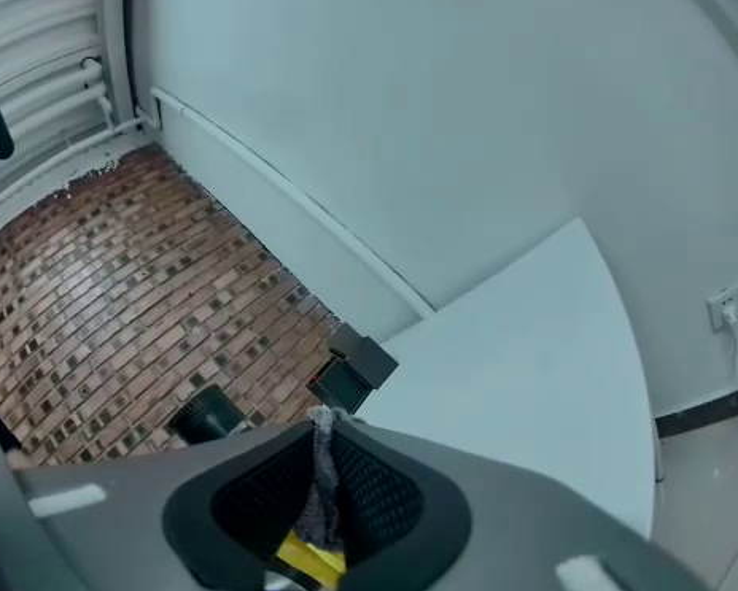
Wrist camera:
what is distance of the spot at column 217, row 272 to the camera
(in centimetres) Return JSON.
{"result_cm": 82.0}
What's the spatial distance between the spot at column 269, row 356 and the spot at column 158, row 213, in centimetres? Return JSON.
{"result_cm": 81.5}
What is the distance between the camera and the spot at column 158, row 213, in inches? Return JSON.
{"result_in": 30.8}
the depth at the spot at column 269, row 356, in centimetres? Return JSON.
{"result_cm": 78.9}
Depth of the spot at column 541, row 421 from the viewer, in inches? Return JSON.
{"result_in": 6.8}
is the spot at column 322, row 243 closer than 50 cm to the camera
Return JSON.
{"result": false}
